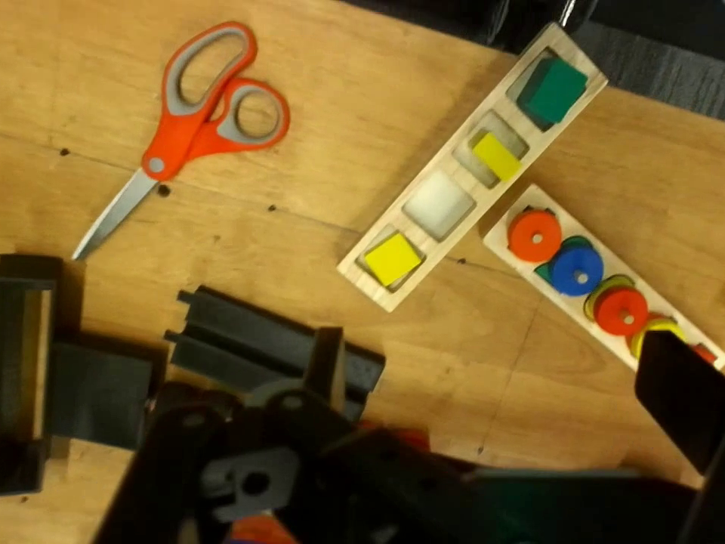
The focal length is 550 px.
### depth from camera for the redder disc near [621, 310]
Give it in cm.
38.7 centimeters from the camera.

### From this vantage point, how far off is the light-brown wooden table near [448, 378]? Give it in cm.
That's 44.1 centimeters.

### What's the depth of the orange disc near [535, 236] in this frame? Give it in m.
Roughly 0.377 meters.

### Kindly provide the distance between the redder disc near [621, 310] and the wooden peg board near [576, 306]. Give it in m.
It's about 0.031 meters.

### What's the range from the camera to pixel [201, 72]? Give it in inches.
14.7 inches.

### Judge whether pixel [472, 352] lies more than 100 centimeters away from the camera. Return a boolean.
False

